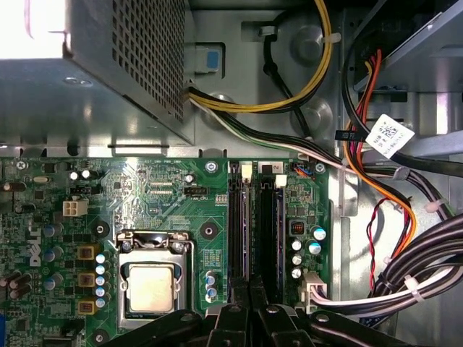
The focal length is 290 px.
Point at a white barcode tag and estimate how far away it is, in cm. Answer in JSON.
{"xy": [388, 136], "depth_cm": 11.2}
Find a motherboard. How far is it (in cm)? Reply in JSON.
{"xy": [114, 243], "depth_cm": 19.3}
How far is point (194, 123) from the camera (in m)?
0.202
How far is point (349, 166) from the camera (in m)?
0.177
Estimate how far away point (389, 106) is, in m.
0.195
